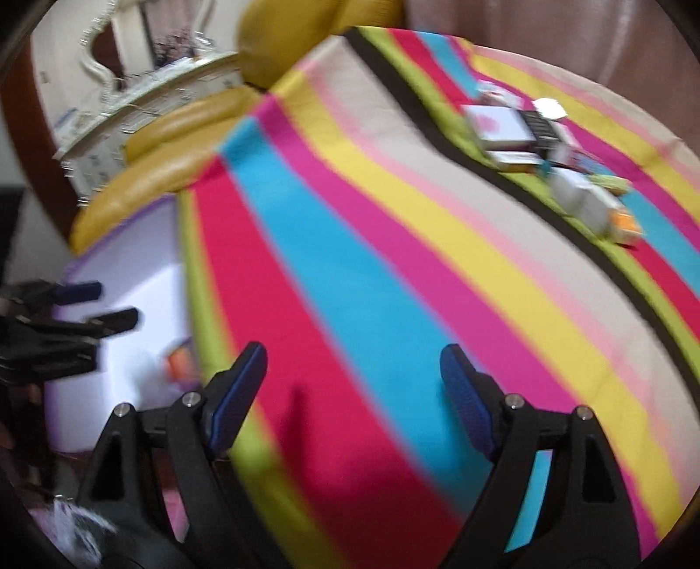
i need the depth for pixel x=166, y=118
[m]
0.693
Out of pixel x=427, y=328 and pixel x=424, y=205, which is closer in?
pixel x=427, y=328
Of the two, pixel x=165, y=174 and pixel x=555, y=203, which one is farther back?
pixel x=165, y=174
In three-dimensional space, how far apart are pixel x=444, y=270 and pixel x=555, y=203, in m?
0.192
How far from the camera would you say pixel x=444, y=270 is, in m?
0.190
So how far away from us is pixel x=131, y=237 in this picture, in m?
0.291
